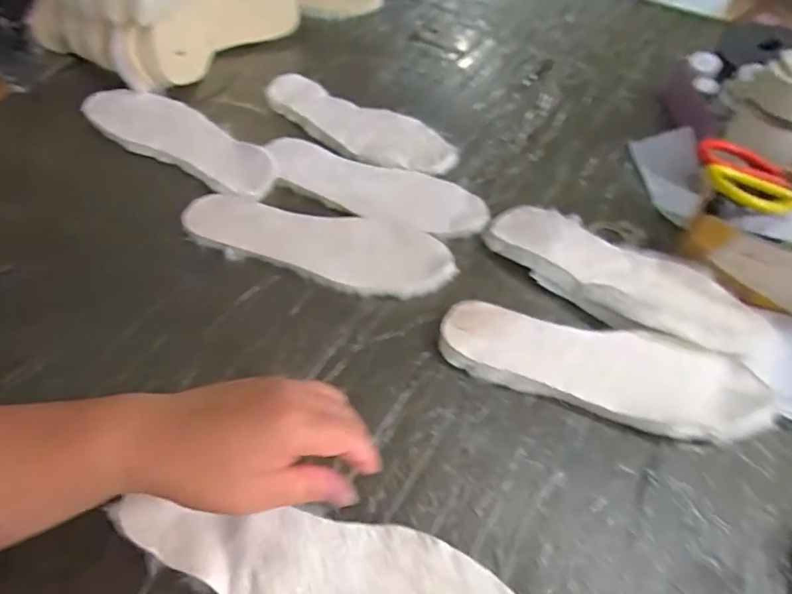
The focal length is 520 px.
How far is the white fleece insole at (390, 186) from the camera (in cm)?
59.1
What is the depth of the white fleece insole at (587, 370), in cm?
45.6
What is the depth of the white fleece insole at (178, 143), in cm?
61.5
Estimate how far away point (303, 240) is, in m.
0.527
